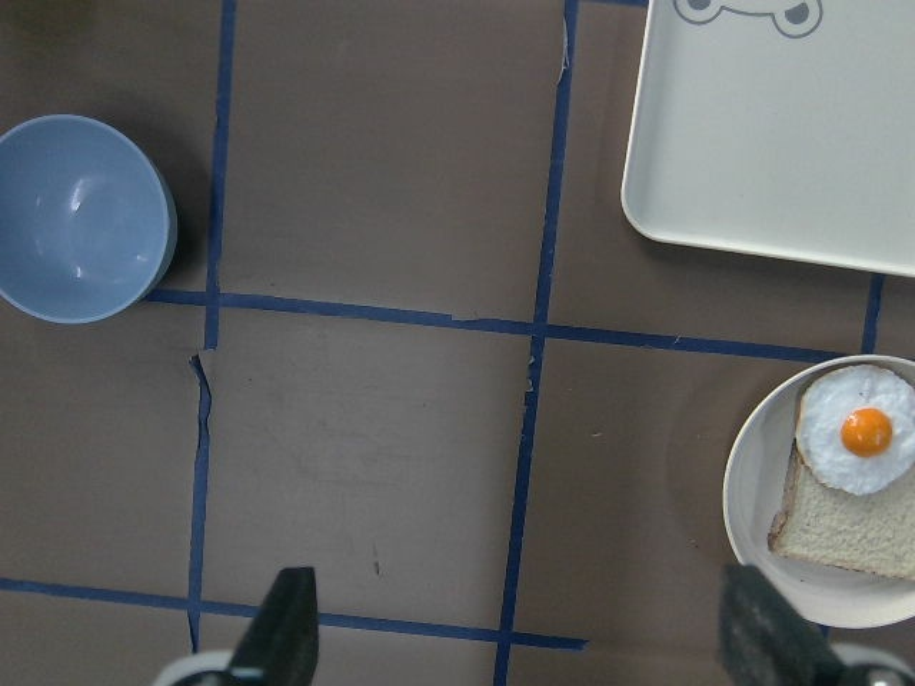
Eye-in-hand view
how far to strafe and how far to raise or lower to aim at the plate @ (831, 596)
It needs 10.3 inches right and 6.6 inches down.

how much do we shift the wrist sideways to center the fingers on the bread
Maybe 9.8 inches right.

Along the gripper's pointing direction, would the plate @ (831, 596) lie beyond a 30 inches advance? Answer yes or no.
no

